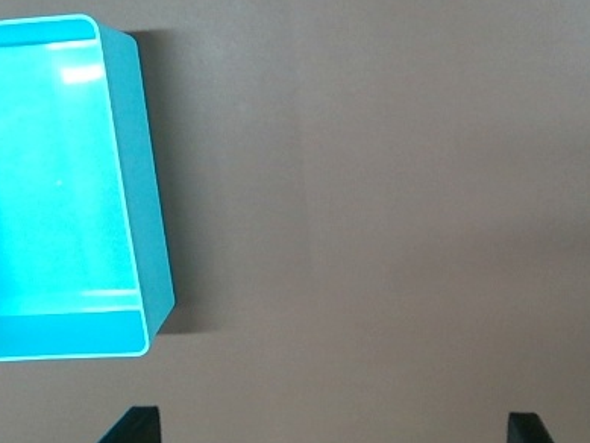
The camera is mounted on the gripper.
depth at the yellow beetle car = Yellow beetle car not found.
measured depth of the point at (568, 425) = 25.8 inches.
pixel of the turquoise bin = (141, 202)
